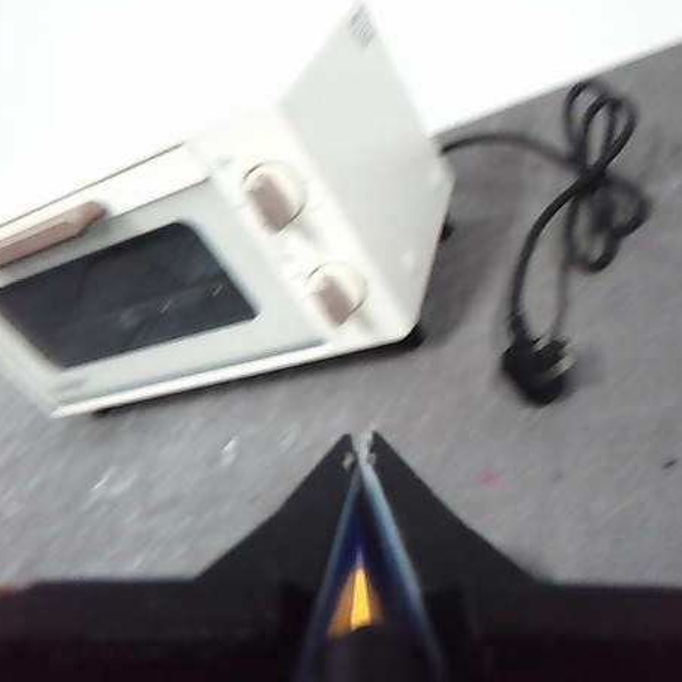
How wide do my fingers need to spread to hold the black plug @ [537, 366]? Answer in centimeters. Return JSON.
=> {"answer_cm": 3.3}
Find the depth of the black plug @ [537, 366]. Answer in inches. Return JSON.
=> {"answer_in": 14.4}
